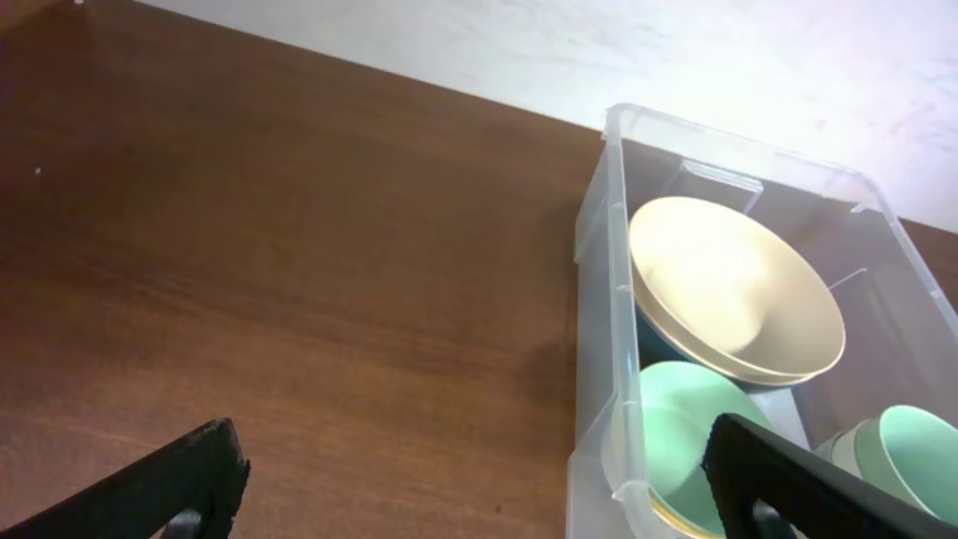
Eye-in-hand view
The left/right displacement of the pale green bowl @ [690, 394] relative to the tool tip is 16.0 centimeters right.
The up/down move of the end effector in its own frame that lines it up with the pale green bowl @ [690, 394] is 17.2 centimeters down.
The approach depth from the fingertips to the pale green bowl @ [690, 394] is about 21.7 centimeters.
